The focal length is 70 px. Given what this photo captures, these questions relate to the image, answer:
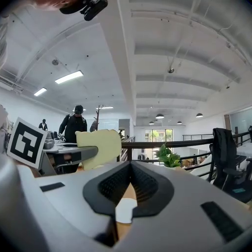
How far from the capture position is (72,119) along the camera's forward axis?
4.987 feet

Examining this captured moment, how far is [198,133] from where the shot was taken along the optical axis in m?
4.477

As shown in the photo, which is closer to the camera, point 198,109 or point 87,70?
point 87,70

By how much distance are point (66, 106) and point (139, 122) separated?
21.350 ft

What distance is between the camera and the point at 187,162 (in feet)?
16.002

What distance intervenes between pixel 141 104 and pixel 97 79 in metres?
3.450

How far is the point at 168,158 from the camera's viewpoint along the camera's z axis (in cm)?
50.6

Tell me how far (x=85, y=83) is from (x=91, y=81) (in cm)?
42.2

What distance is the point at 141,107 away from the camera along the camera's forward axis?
5.593 metres

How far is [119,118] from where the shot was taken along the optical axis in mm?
5651

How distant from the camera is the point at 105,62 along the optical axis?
2.208 metres

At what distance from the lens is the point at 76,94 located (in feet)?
14.265

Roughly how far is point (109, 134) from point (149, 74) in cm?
359.1

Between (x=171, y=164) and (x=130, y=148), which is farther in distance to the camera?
(x=130, y=148)

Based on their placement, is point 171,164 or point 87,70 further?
point 87,70

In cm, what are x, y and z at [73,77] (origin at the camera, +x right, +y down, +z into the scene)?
(-160.8, -147.0, 177.1)

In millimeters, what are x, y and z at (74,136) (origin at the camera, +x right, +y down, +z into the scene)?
(-1156, 246, 1480)

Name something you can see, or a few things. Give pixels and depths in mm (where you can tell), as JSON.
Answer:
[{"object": "bread", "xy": [100, 145], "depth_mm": 194}, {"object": "plate", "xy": [124, 210]}]
